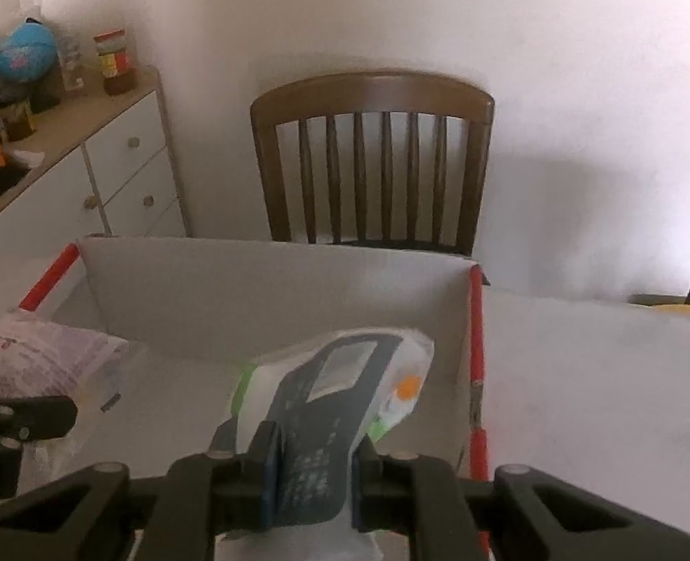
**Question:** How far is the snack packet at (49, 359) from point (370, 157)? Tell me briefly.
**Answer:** From the snack packet at (49, 359) to point (370, 157) it is 88.2cm.

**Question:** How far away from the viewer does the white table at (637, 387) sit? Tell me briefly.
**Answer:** Seen from the camera, the white table at (637, 387) lies at a depth of 34.8cm.

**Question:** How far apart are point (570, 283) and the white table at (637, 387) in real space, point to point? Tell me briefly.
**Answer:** Point (570, 283) and the white table at (637, 387) sit about 88.6cm from each other.

